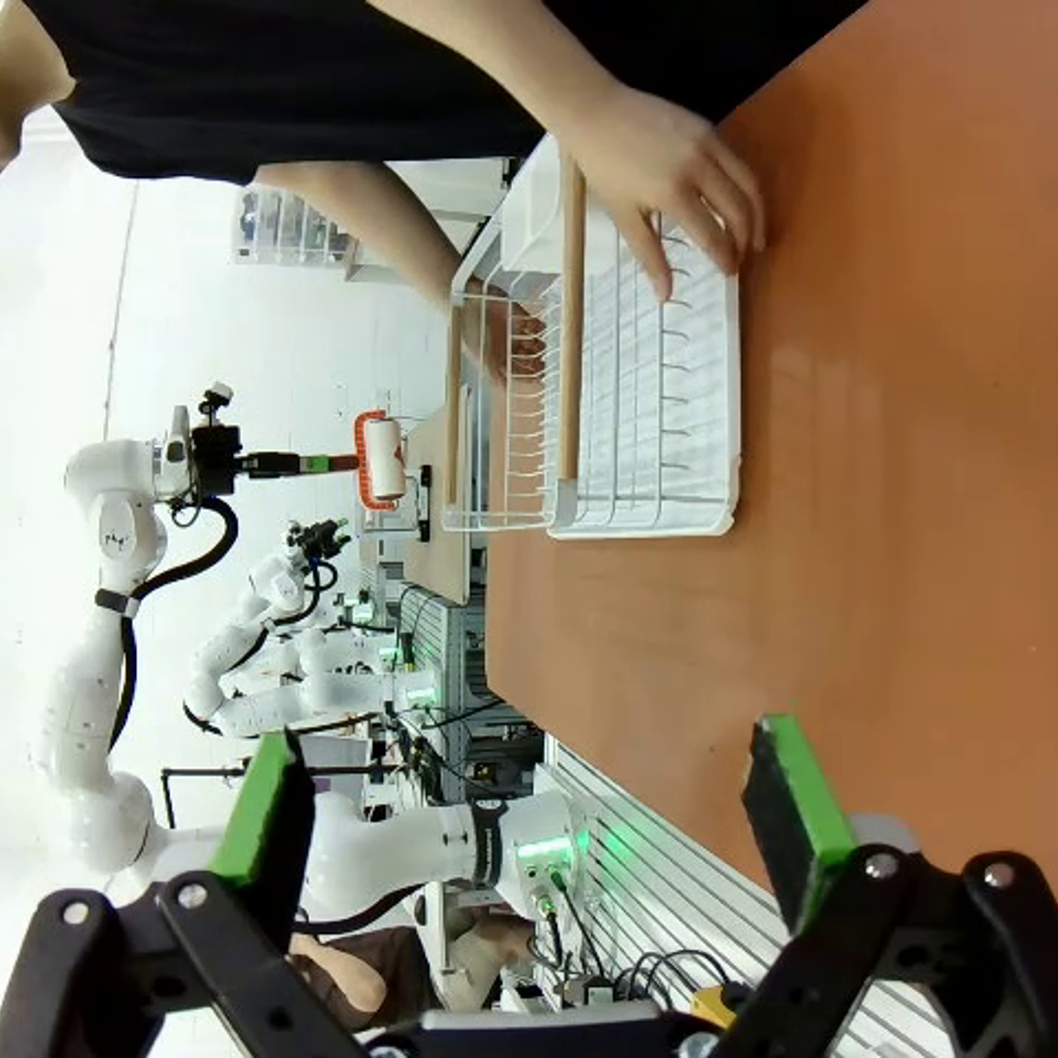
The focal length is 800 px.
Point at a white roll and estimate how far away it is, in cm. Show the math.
Pixel: (382, 430)
Endpoints: (380, 420), (388, 499)
Apparent span = √((388 − 380)² + (499 − 420)²) = 79 px
Physical span ≈ 10.7 cm
Distance from the camera = focal length × physical span / apparent span = 800 × 10.7 / 79 = 108.4 cm
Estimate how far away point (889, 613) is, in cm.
44.5
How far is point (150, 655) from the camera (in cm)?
286.3
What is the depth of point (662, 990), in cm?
81.6
